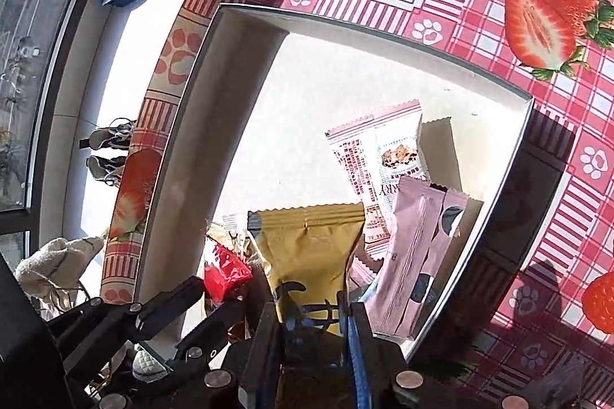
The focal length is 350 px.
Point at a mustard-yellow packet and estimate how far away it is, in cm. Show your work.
Pixel: (306, 247)
Opposite edges: (305, 207), (312, 325)
Span in the image = sqrt((312 - 305)^2 + (325 - 207)^2) = 118 px
Actual span: about 4.0 cm
Depth = focal length * actual span / span in the image = 350 * 4.0 / 118 = 11.9 cm
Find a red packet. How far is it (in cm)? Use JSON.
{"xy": [228, 272], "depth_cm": 20.1}
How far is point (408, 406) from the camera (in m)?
0.069
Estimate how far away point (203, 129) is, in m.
0.259
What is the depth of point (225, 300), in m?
0.198
